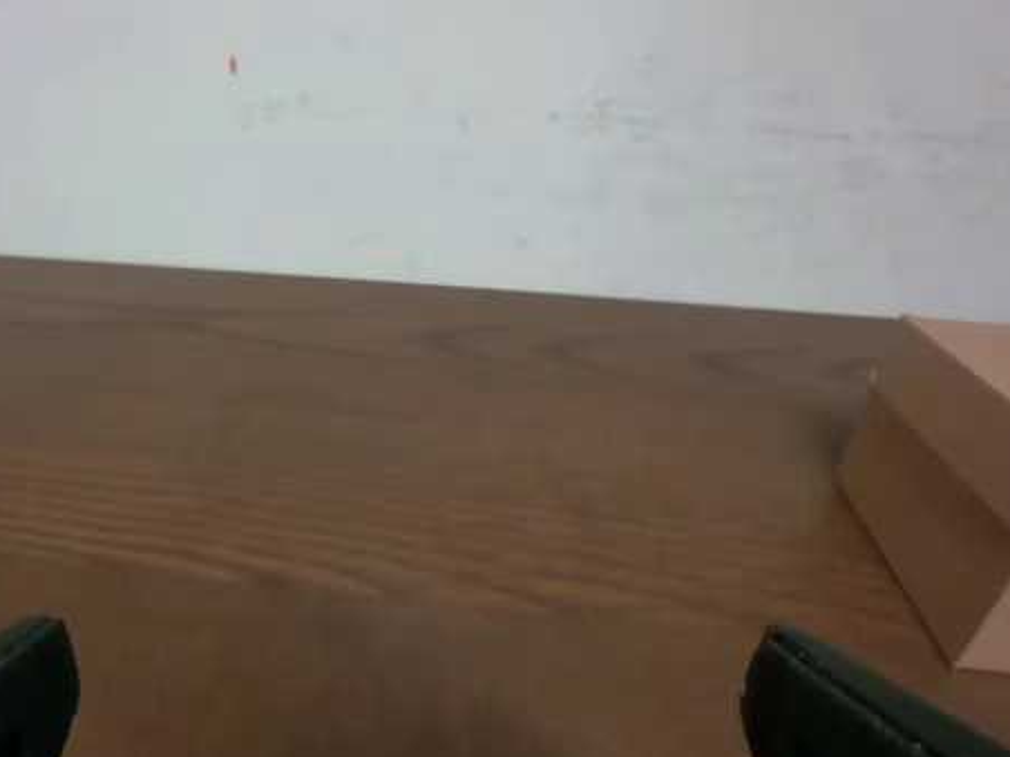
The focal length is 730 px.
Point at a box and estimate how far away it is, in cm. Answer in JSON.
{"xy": [975, 470], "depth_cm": 29.2}
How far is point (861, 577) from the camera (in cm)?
34.7
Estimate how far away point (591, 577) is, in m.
0.343
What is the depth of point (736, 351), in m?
0.543
